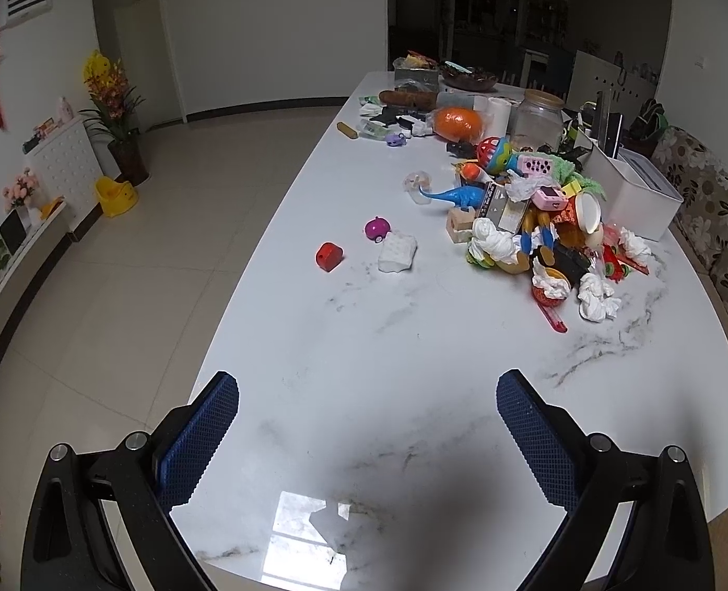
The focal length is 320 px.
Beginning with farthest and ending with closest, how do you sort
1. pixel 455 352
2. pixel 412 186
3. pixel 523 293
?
pixel 412 186, pixel 523 293, pixel 455 352

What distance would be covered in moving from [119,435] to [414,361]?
1.26 m

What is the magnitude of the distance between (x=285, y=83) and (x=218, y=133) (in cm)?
85.5

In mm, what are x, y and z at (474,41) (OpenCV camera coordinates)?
(1841, -4235, 3897)

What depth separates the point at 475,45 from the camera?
393.6 centimetres

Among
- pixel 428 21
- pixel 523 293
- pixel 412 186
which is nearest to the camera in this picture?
pixel 523 293

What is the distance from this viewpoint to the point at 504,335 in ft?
1.04

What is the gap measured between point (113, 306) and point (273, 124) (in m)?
2.14

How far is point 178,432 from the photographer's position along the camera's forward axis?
7.0 centimetres

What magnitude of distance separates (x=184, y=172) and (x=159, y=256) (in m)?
1.02

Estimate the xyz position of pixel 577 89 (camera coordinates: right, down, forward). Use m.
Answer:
(2.311, -2.219, 2.363)

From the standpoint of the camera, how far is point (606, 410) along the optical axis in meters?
0.25

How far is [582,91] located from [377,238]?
3.61 m

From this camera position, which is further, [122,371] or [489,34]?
[489,34]

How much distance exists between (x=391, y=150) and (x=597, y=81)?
11.090 ft

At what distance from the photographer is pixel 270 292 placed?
36.5 centimetres

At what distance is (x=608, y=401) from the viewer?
0.840 feet

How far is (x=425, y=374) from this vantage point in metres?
0.30

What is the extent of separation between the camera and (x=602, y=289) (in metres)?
0.31

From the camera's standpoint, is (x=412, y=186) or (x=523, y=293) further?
(x=412, y=186)

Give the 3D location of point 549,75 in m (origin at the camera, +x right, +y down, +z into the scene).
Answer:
(2.619, -3.086, 3.175)

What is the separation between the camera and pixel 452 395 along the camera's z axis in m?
0.28

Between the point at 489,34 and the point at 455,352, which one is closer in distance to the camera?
the point at 455,352
